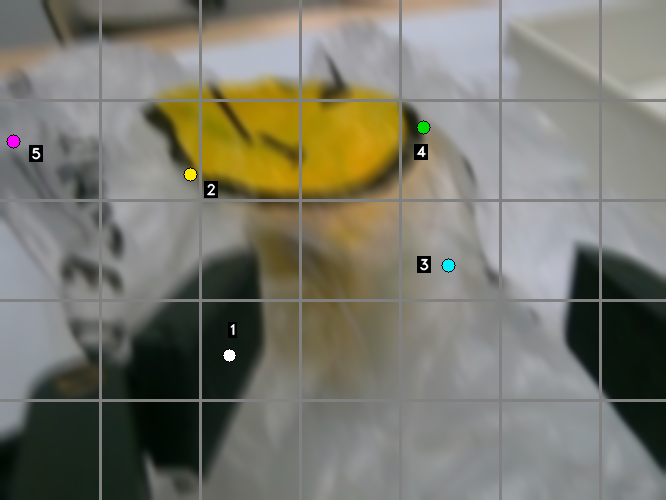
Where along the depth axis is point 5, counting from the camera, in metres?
Close to 0.173 m.
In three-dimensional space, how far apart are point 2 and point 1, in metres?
Roughly 0.085 m.
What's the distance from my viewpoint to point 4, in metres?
That's 0.143 m.
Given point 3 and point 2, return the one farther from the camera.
Point 2 is deeper.
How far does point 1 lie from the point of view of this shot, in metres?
I'd estimate 0.079 m.
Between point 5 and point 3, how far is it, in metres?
0.162 m
